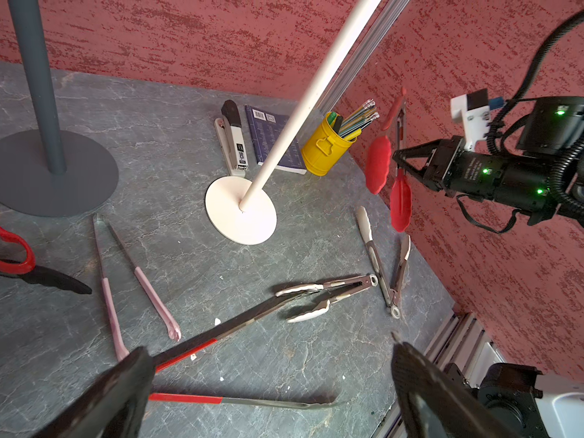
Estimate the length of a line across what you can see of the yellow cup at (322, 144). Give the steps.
True size ≈ 8.3 cm
Endpoints: (312, 135), (338, 159)
Apparent size = √((338 - 312)² + (159 - 135)²) = 35 px
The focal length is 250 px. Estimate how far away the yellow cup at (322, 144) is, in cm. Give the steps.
Depth = focal length · true size / apparent size = 250 · 8.3 / 35 = 59.3 cm
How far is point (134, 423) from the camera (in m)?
0.083
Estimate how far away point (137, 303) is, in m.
0.300
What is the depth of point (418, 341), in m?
0.508
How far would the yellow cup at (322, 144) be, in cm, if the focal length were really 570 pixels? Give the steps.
Depth = focal length · true size / apparent size = 570 · 8.3 / 35 = 135.2 cm
